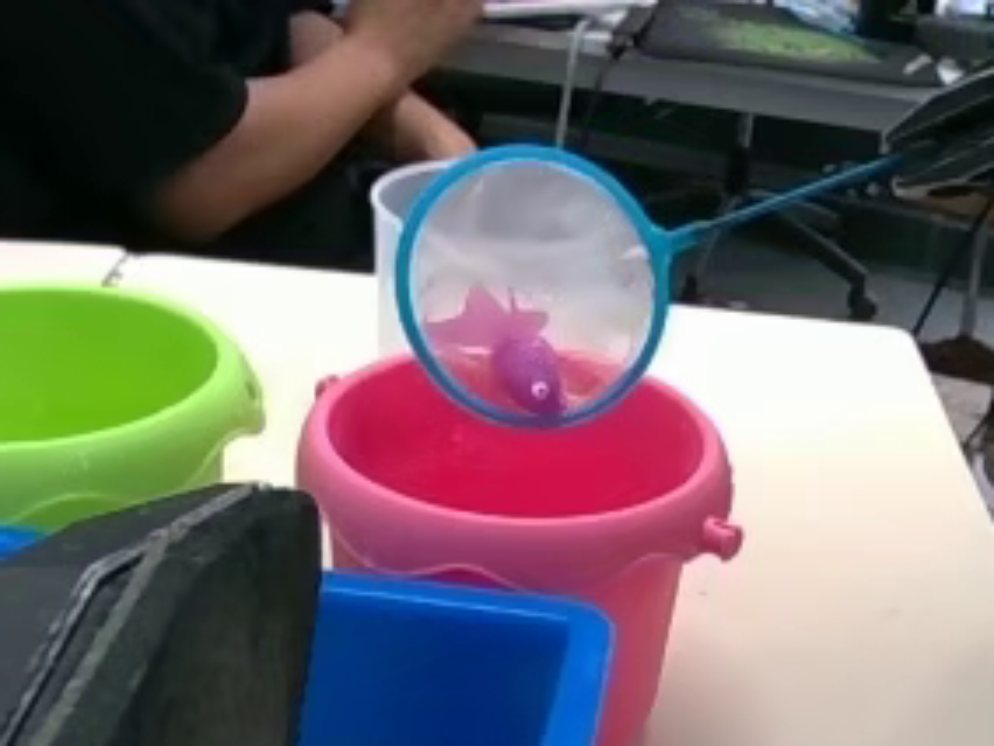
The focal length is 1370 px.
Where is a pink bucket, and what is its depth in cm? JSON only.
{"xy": [649, 513], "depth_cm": 32.3}
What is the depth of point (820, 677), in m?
0.432
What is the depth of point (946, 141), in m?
0.386
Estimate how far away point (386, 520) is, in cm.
31.6
